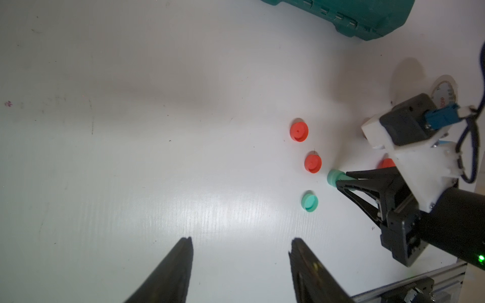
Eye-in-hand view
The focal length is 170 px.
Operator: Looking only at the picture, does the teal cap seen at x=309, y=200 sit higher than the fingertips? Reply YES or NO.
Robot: YES
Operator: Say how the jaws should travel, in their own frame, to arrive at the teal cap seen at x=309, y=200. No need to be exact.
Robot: 11 centimeters right, 10 centimeters down, 14 centimeters forward
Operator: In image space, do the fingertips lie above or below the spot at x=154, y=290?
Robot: above
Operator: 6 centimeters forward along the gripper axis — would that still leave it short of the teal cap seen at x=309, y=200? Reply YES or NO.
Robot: YES
